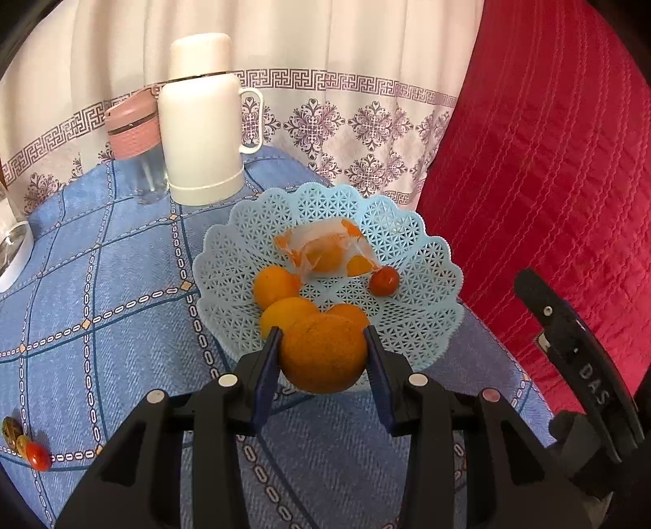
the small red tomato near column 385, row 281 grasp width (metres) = 0.027
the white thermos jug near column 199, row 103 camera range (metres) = 0.229
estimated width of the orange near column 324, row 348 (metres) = 0.035
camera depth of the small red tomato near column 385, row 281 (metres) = 0.218
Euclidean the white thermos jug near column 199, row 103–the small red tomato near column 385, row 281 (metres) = 0.296
